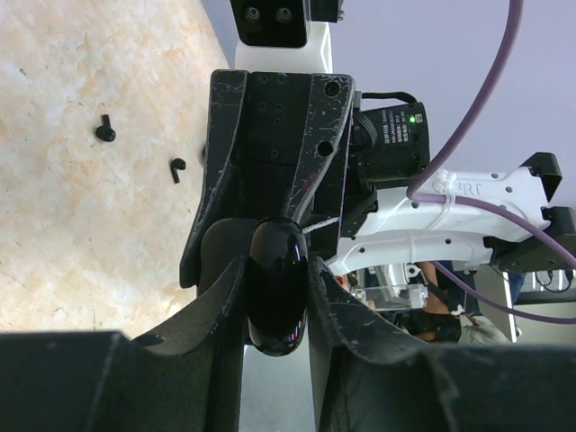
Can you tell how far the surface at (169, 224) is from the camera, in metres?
0.465 m
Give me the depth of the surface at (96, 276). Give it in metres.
0.358 m
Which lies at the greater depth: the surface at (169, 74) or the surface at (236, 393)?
the surface at (169, 74)
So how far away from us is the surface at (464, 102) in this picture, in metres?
0.673 m
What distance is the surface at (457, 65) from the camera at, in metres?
0.638 m
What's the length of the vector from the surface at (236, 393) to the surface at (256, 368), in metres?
0.525 m
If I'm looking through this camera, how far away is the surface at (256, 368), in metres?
0.588 m
